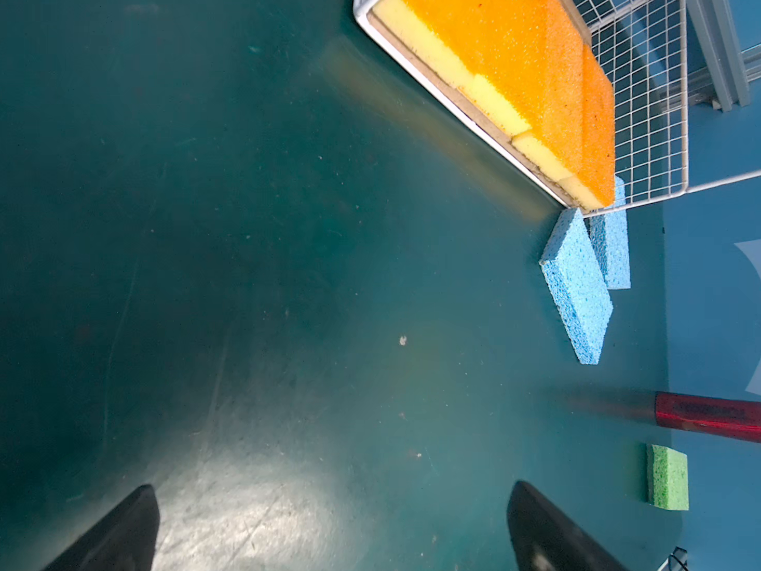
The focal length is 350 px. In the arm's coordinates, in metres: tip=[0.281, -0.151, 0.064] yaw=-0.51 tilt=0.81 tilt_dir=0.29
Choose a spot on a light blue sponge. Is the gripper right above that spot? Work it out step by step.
Light blue sponge: at (607, 228)
Spot straight below the gripper: (247, 446)
Offset right in the picture: about 0.377 m
Offset up in the picture: about 0.137 m
Picture right, in the arm's axes = (cos(yaw), sin(yaw)) = (cos(-0.51), sin(-0.51)) = (0.873, -0.488)
Picture up, in the arm's axes = (-sin(yaw), cos(yaw)) = (0.488, 0.873)
Move = offset right * picture right + offset up * picture up = 0.377 * (0.873, -0.488) + 0.137 * (0.488, 0.873) = (0.396, -0.064) m
New position = tip + move = (0.281, -0.151) + (0.396, -0.064) = (0.677, -0.215) m
Distance to move = sqrt(0.396^2 + (-0.064)^2) = 0.401 m
Lined up (within 0.02 m)? 0.401 >= 0.02, so no
